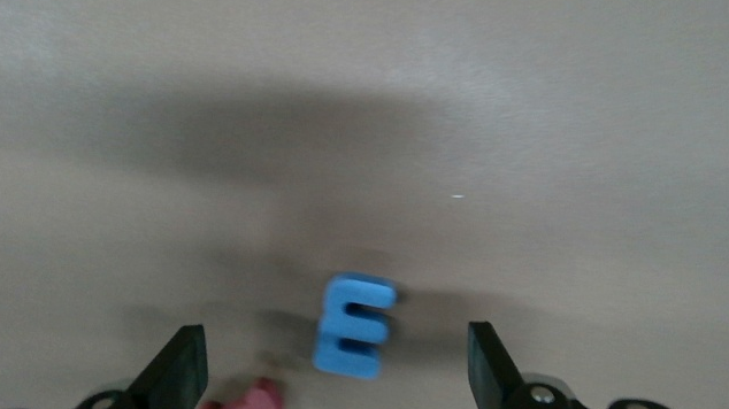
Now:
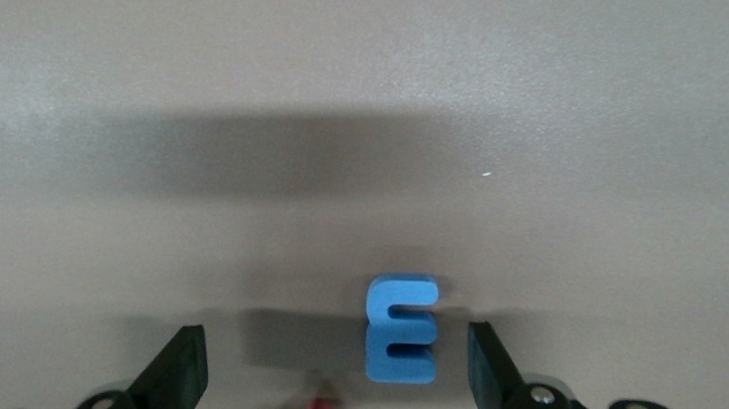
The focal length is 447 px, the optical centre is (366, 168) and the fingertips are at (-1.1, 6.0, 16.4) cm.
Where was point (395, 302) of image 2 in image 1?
[352, 300]
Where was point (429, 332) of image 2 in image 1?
[379, 333]
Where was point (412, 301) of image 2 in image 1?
[367, 302]
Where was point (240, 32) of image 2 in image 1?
[250, 19]
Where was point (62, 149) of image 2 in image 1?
[53, 100]
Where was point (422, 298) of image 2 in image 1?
[378, 300]
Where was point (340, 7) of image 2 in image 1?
[350, 15]
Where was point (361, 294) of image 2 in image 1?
[320, 288]
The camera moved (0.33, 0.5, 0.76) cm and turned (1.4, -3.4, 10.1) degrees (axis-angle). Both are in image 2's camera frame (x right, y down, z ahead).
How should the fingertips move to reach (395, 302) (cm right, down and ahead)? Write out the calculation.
Same point in image 1: (352, 300)
Lens distortion: small
Corrected for the turn = (352, 300) rotated by (-1.4, 3.4, -10.1) degrees = (403, 310)
Shift in x = 403 - 395 = 8 px, too small to triangulate
Depth by eye: about 14.8 cm
Right of the camera = (x - centre x) * depth / focal length = (395 - 366) * 14.8 / 447 = 1.0 cm
Down from the camera = (y - centre y) * depth / focal length = (302 - 168) * 14.8 / 447 = 4.4 cm
From the fingertips = (right, down, depth) - fingertips = (1.0, 4.4, 14.8) - (-1.1, 6.0, 16.4) = (2.1, -1.6, -1.6) cm
Between the fingers? maybe
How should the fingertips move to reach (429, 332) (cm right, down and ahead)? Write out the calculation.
Same point in image 1: (379, 333)
Lens distortion: small
Corrected for the turn = (379, 333) rotated by (-1.4, 3.4, -10.1) degrees = (436, 339)
Shift in x = 436 - 429 = 7 px, too small to triangulate
Depth by eye: about 14.9 cm
Right of the camera = (x - centre x) * depth / focal length = (429 - 366) * 14.9 / 447 = 2.1 cm
Down from the camera = (y - centre y) * depth / focal length = (332 - 168) * 14.9 / 447 = 5.5 cm
From the fingertips = (right, down, depth) - fingertips = (2.1, 5.5, 14.9) - (-1.1, 6.0, 16.4) = (3.2, -0.5, -1.5) cm
Between the fingers? maybe
